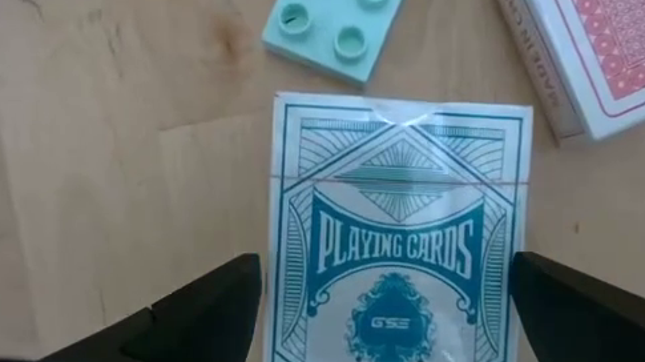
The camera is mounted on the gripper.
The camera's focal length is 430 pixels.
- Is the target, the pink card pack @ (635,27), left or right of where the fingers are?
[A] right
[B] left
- [A] right
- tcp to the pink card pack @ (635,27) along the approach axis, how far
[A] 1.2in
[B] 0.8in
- [B] 0.8in
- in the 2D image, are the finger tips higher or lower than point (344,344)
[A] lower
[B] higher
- [B] higher
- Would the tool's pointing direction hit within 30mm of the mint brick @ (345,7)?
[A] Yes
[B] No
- [B] No
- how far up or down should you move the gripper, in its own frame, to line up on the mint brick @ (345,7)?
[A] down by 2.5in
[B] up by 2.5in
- [B] up by 2.5in
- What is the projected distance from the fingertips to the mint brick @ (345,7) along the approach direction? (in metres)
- 0.028m
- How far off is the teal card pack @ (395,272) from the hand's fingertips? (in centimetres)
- 0.7cm
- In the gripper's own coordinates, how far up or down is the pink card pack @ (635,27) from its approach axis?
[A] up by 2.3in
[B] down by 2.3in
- [A] up by 2.3in
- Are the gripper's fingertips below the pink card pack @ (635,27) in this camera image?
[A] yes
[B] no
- [A] yes
